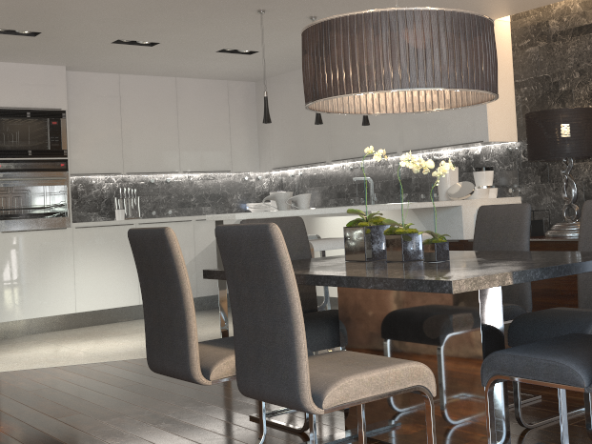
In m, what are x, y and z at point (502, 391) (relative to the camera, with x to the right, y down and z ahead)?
(0.76, 0.63, 3.07)

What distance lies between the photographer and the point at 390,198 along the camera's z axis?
8342 millimetres

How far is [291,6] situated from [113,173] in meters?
3.41

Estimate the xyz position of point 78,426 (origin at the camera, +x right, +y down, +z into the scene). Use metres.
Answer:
(-1.04, 1.00, 4.42)

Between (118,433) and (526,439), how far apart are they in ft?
6.34

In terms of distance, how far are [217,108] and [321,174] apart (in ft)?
4.52

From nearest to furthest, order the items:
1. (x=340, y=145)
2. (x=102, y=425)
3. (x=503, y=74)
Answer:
(x=102, y=425), (x=503, y=74), (x=340, y=145)

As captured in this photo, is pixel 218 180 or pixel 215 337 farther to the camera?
pixel 218 180

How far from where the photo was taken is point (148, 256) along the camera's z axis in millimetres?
3224

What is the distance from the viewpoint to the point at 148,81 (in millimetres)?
9098

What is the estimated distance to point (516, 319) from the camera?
3529 millimetres

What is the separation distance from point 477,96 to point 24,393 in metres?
3.47

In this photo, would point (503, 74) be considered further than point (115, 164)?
No

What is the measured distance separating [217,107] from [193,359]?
22.0 ft

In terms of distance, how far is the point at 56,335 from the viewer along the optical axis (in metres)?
8.03

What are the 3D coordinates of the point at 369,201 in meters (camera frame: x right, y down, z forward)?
(0.75, -0.21, 8.64)

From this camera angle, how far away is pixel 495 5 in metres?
6.27

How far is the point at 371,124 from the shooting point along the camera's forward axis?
8.01 m

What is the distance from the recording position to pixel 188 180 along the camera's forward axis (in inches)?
382

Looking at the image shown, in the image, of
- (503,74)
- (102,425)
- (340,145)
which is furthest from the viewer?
(340,145)

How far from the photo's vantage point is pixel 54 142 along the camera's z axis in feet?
27.4

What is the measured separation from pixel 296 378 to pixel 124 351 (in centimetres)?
449
